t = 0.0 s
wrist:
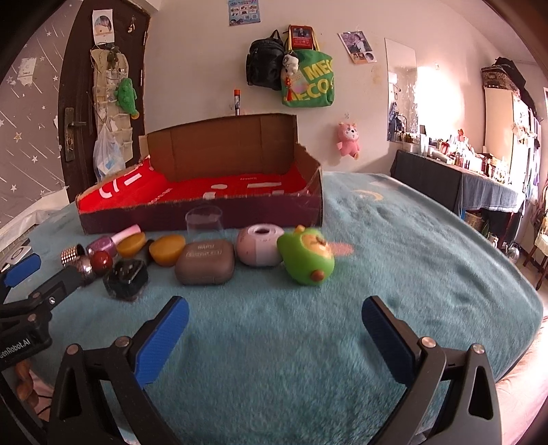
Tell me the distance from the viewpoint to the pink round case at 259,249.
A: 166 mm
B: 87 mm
A
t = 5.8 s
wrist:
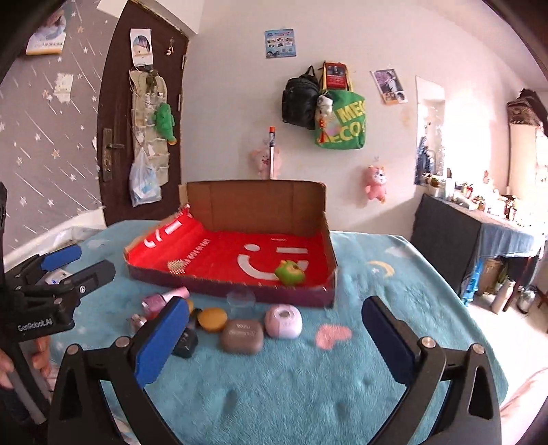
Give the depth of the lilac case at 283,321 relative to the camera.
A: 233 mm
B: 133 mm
A
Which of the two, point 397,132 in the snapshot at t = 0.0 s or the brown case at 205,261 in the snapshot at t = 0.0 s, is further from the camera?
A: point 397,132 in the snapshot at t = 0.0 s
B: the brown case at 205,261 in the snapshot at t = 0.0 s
A
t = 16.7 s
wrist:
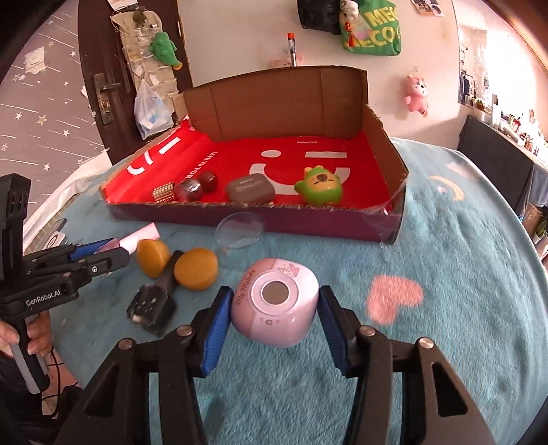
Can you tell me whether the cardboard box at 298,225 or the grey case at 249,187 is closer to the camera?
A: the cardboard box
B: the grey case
A
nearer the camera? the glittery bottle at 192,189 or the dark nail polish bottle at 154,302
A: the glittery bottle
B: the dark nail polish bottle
B
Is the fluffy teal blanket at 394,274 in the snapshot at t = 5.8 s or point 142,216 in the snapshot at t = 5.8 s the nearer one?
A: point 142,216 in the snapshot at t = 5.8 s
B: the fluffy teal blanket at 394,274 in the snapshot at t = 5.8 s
B
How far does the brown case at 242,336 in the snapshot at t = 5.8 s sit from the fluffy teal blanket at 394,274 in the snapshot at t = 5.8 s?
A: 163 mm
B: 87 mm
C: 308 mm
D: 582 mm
C
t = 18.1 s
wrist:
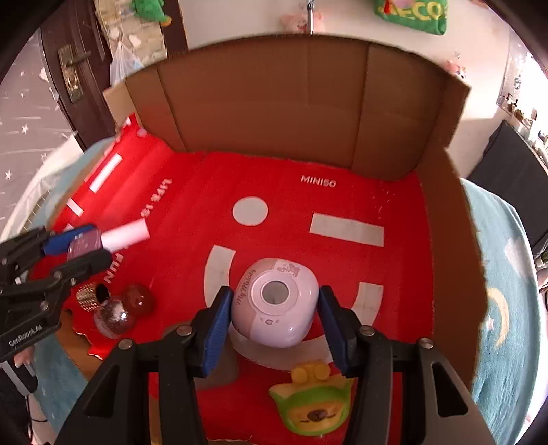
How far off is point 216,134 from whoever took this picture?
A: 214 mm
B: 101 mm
A
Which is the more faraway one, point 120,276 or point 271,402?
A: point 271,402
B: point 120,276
B
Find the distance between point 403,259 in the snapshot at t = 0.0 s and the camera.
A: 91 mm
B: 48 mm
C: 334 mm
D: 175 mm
D
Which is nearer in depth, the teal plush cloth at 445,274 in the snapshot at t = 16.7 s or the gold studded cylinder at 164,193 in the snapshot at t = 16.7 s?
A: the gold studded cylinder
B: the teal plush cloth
B
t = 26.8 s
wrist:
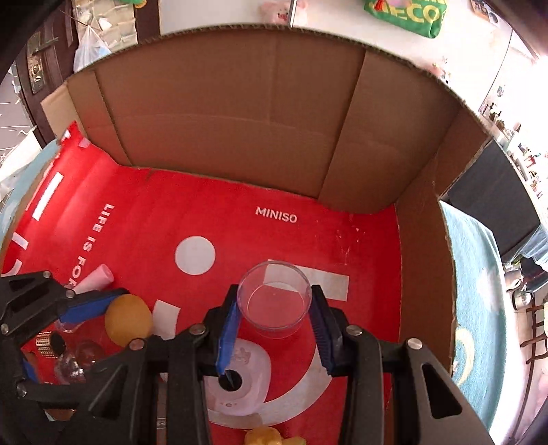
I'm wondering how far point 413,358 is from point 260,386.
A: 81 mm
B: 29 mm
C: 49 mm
A
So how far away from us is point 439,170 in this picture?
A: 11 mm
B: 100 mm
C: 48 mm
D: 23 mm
B
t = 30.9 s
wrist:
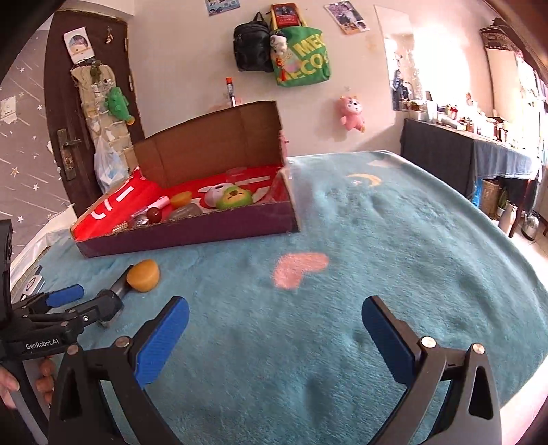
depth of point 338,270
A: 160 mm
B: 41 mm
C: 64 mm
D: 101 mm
A
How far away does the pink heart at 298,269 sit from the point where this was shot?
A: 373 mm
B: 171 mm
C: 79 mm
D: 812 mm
B
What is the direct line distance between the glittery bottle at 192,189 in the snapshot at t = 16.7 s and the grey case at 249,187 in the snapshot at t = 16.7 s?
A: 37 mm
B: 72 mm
B
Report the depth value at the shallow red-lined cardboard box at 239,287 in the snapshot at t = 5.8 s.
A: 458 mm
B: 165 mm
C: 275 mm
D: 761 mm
C
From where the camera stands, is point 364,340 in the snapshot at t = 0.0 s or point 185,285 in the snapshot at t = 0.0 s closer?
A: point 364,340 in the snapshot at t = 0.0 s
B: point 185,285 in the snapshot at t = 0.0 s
A
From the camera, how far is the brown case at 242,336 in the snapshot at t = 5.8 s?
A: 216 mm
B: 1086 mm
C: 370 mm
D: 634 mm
A
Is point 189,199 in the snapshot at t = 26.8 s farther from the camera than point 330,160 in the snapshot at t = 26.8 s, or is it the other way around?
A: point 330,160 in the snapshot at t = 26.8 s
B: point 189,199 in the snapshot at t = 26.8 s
B
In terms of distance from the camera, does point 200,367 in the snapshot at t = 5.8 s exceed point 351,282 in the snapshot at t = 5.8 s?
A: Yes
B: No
B
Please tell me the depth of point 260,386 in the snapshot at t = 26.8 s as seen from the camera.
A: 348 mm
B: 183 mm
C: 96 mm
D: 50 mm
C
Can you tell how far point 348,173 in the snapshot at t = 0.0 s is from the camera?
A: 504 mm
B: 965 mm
A
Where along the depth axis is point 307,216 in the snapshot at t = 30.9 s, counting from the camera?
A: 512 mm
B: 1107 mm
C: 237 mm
C
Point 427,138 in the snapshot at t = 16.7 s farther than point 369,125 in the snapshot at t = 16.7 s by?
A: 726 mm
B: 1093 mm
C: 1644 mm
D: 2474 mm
A
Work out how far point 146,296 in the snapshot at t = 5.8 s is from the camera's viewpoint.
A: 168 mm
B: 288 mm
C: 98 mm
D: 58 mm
B
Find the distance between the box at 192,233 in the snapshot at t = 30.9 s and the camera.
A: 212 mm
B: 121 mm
A
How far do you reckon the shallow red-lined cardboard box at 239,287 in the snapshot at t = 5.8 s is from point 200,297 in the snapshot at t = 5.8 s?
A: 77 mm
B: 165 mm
A
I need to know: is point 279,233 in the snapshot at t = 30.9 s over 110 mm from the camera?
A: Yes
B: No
A
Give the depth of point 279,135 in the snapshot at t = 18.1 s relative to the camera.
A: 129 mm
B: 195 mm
B
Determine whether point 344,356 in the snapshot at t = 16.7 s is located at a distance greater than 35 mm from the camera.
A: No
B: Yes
B
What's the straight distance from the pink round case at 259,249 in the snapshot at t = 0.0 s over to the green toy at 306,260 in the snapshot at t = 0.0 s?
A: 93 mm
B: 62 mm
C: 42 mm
C
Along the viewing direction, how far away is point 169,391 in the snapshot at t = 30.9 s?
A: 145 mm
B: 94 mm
B
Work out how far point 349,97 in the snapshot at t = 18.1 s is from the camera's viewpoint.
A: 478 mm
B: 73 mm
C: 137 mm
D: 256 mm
C
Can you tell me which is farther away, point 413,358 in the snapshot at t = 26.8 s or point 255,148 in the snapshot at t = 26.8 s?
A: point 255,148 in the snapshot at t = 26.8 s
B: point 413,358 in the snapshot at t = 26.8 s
A
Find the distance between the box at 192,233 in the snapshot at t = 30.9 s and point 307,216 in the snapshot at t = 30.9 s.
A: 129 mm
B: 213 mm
A
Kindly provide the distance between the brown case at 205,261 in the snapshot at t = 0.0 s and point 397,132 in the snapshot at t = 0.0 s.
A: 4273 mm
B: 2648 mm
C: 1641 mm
C
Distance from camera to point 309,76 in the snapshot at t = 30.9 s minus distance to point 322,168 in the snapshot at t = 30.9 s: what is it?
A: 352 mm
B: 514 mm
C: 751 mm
B
